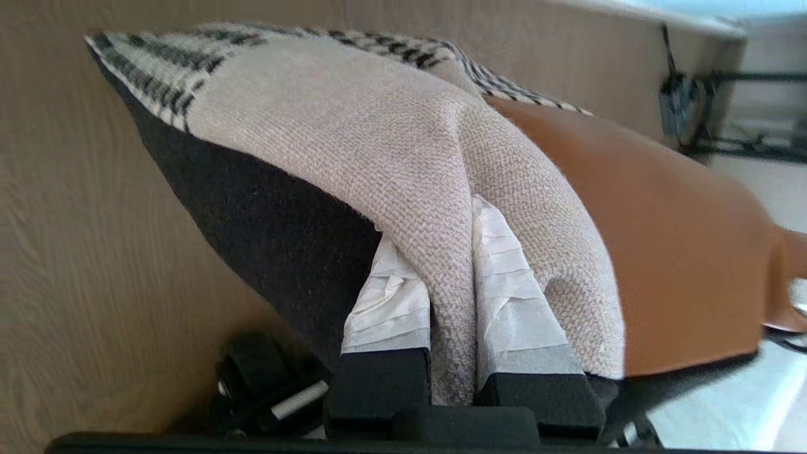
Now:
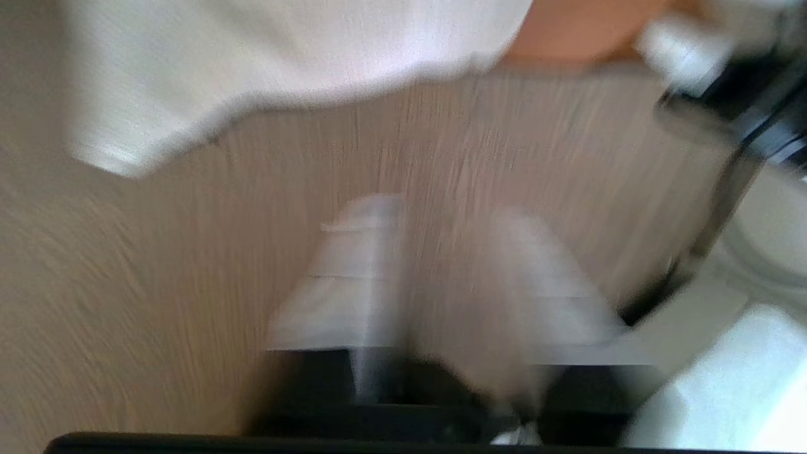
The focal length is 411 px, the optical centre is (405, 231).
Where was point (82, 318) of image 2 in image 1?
out of view
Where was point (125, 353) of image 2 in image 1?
[4, 327]
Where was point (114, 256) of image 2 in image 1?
out of view
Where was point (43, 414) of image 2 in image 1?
out of view
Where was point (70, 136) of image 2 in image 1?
out of view
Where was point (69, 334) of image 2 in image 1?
out of view
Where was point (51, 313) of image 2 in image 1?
out of view
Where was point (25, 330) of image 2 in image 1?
out of view
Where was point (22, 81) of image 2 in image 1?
out of view
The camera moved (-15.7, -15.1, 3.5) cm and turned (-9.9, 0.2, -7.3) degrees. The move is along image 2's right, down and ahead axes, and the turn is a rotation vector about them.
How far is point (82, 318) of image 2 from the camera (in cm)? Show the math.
Match in image 1: out of view, so can't triangulate
Depth ≈ 36.7 cm
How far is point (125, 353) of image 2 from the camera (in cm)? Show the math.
Match in image 1: (4, 327)
Lens distortion: small
Without the rotation = (4, 327) rotated by (9.9, -0.2, 7.3) degrees = (3, 204)
Disparity in y = 204 - 353 = -149 px
Pixels from centre = 204 - 231 = -27 px
Depth = (focal length · move down - pixels from centre · move ahead) / disparity = (411 · (-15.1) - (-27) · 3.5) / (-149) = (-6206.1 - (-94.5)) / (-149) = -6111.6 / (-149) = 41.0 cm
